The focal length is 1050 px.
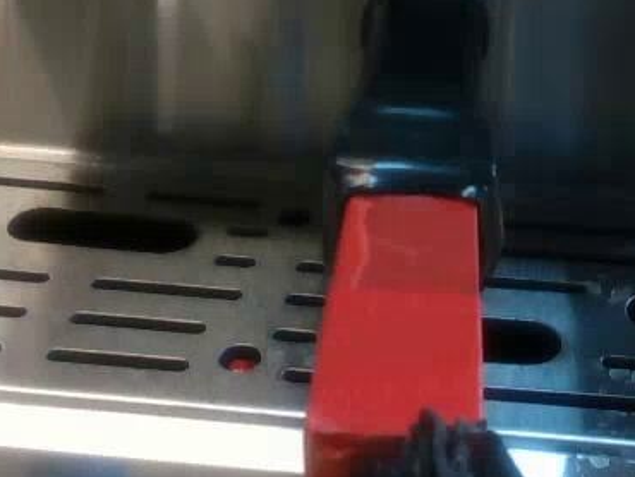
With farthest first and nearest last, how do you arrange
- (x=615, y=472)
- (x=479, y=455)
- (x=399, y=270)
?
1. (x=615, y=472)
2. (x=399, y=270)
3. (x=479, y=455)

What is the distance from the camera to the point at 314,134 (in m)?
0.336

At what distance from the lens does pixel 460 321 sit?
0.140 meters

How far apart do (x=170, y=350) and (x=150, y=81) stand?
98 millimetres

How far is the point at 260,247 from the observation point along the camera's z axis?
1.047 ft

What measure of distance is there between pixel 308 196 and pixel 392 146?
159mm

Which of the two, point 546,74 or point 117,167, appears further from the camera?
point 117,167

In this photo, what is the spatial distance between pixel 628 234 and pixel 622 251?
12mm

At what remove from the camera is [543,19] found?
304 mm

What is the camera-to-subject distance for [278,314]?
29.1cm

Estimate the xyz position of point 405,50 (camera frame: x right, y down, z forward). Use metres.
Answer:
(0.018, -0.039, 0.219)

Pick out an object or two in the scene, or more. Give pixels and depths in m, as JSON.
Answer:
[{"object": "machine", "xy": [114, 301], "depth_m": 0.299}, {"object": "holder", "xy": [397, 318], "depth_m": 0.140}]

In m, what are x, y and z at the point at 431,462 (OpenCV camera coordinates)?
(0.011, 0.021, 0.099)

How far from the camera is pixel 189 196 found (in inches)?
13.48

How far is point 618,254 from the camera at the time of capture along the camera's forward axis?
1.021ft

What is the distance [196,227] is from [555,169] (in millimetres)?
113

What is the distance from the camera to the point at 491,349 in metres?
0.285

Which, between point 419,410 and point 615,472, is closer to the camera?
point 419,410
